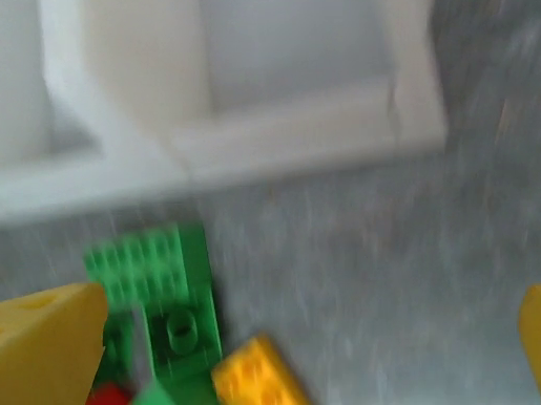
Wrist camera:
Q: To widen the gap between the green brick seen at <148, 268> and the orange lego seen at <253, 378> by nudging only the orange lego seen at <253, 378>, which side of the orange lego seen at <253, 378> do you touch, right or left, in the camera's view?
[a] left [b] right
A: [a]
Q: Counting pixel rows from the top of the image, which of the green brick seen at <148, 268> or the orange lego seen at <253, 378> has the lower row index?
[a] the orange lego [b] the green brick
A: [b]
Q: Suppose the picture is rotated 270 degrees counterclockwise. Is the green brick seen at <148, 268> then in the bottom or top half?
[a] top [b] bottom
A: [a]
